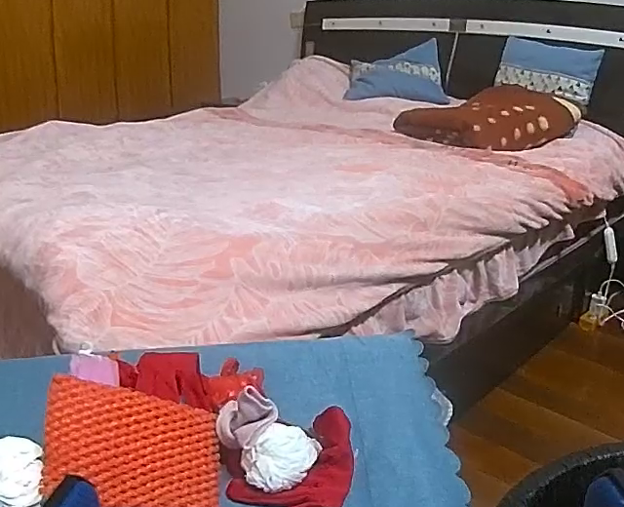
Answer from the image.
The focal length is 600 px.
How much distance separates the camera from the surface at (38, 168)? Roughly is fine. Tell me briefly.
About 1.5 m.
Estimate depth: the surface at (143, 61). Roughly is fine. Answer in a sentence.
It's 3.4 m away.
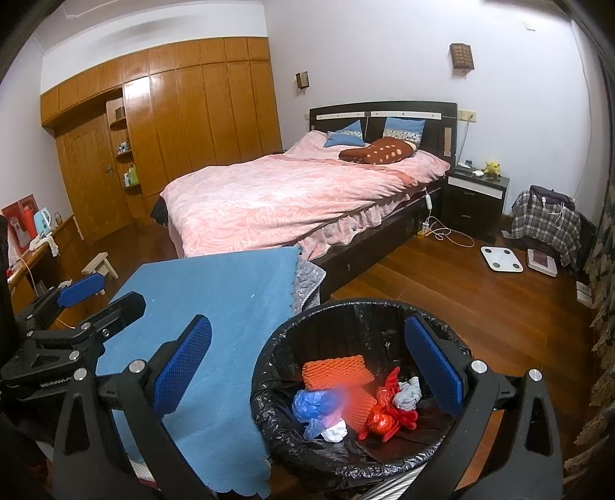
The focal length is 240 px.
How much distance separates the camera from the surface at (218, 407)? Roughly is fine. Tell me briefly.
About 0.3 m.
Estimate depth: the surface at (348, 368). Roughly is fine. Answer in a sentence.
It's 0.4 m away.
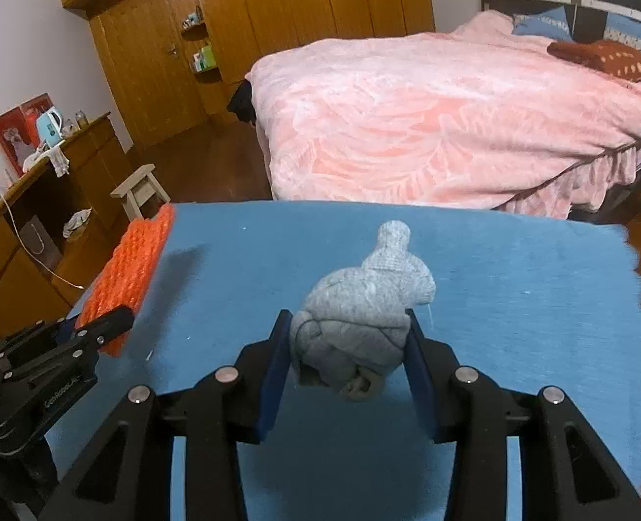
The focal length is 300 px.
How much distance separates the camera from the surface at (579, 73)? Roughly is fine. Tell me briefly.
About 0.5 m.
Estimate depth: the surface at (195, 83). Roughly is fine. Answer in a sentence.
It's 2.6 m away.
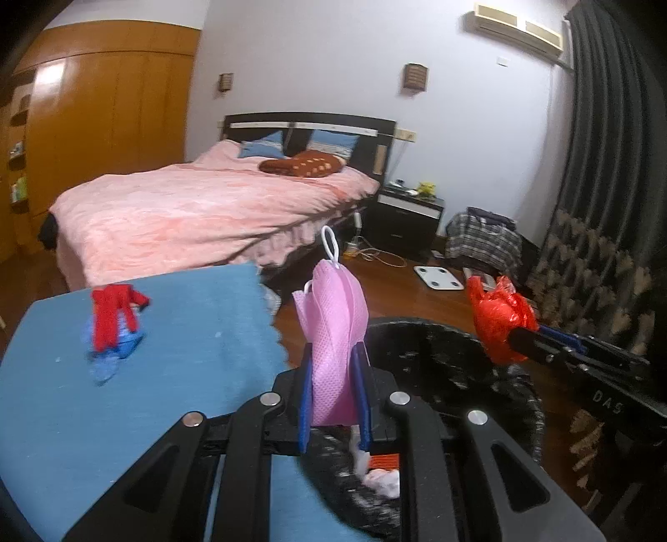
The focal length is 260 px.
How much distance separates the camera from the surface at (495, 207)? Roughly is fine. Tell me briefly.
About 1.7 m.
Estimate depth: the surface at (515, 142). Roughly is fine. Answer in a sentence.
It's 1.4 m away.
